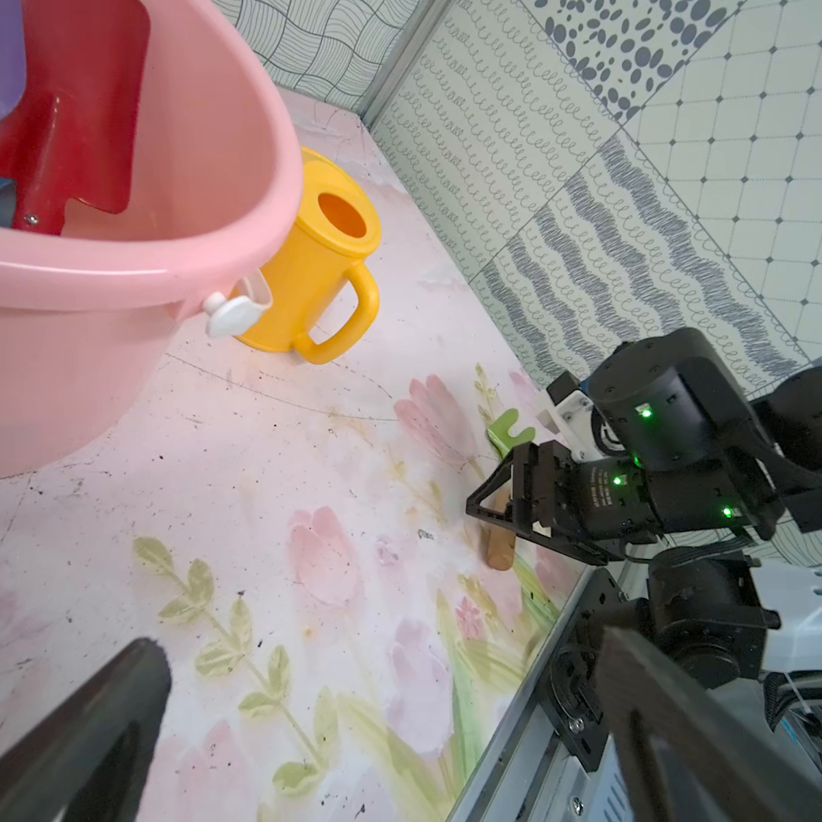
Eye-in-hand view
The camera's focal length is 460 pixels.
Prompt: To get the tool pointing straight at the red spade, which way do I go and by how much? (in inches) Just the number. Positive means right and up.
Response: (-6.0, +3.6)

Prompt: Teleop check — nudging the hand 10 inches forward, would it still be short of the red spade?
Response: no

